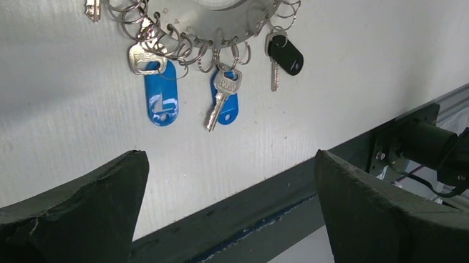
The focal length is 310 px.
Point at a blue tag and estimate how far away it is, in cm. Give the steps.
Location: (162, 86)
Endpoints: (146, 95), (177, 92)
Size in pixels = √((177 − 146)² + (95 − 92)²) = 31 px
Actual size ≈ 2.2 cm
Distance from the camera = focal length × actual size / size in pixels = 310 × 2.2 / 31 = 22.0 cm
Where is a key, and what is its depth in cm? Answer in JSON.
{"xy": [227, 84], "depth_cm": 24.6}
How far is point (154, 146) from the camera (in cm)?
22.8
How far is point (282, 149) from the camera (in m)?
0.319
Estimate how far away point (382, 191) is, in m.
0.091
